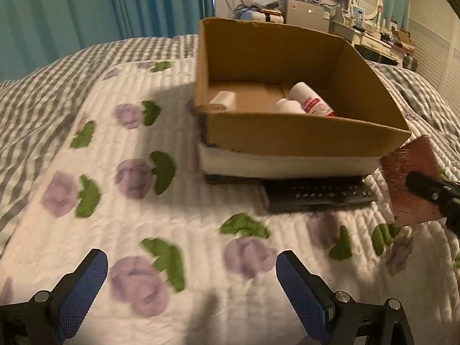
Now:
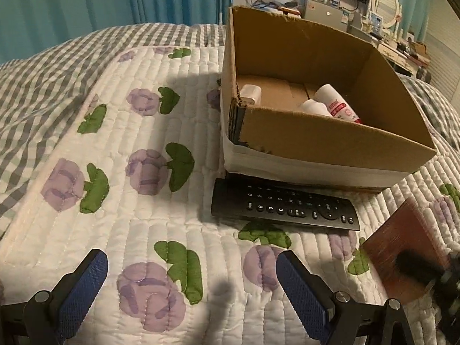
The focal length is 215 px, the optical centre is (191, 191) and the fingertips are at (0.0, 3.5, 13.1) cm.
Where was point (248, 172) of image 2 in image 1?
[224, 172]
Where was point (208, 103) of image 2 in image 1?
[188, 112]
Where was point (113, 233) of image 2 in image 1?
[106, 233]
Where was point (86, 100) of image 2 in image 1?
[76, 118]
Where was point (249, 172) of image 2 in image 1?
[226, 172]
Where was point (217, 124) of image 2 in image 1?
[196, 130]
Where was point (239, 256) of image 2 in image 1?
[221, 248]
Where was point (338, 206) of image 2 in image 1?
[316, 195]
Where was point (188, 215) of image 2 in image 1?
[172, 214]
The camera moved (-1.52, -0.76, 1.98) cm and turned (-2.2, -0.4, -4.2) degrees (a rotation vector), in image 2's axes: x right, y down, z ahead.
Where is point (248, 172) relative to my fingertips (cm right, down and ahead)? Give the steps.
Match in image 1: (224, 172)
Lens distortion: small
Without the rotation = (224, 172) rotated by (2.2, 0.4, 4.2) degrees = (227, 166)
Shift in x = 227 - 248 = -21 px
Pixels from centre = 227 - 191 = 36 px
Depth = (focal length · move right - pixels from centre · move ahead) / shift = (215 · (-1.52) - 36 · 1.98) / (-21) = (-326.8 - 71.28) / (-21) = -398.08 / (-21) = 19.0 cm
Right of the camera ≈ 5.2 cm
Down from the camera ≈ -1.7 cm
From the fingertips = (right, down, depth) - fingertips = (5.2, -1.7, 19.0) - (0.0, 3.5, 13.1) = (5.2, -5.2, 5.9) cm
Is that point where the fingertips would close? no
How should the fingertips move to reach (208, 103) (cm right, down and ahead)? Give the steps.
Match in image 1: (188, 112)
Lens distortion: too large to triangulate
Estimated depth ≈ 25.1 cm
Right of the camera ≈ 2.2 cm
Down from the camera ≈ -11.0 cm
From the fingertips = (right, down, depth) - fingertips = (2.2, -11.0, 25.1) - (0.0, 3.5, 13.1) = (2.2, -14.5, 12.0) cm
Is that point where the fingertips would close? no
